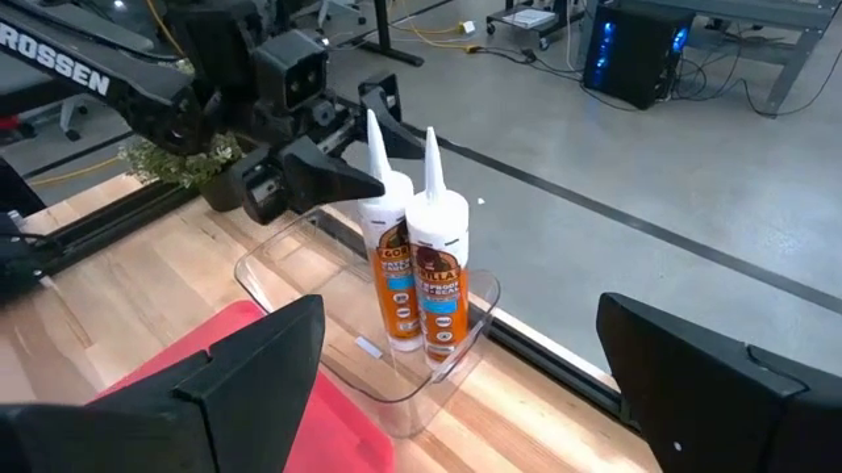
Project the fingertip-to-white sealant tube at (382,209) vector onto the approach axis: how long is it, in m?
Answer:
0.231
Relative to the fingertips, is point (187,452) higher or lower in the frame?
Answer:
lower
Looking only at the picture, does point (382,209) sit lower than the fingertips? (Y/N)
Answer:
N
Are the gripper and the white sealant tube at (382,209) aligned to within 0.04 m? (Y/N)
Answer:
N
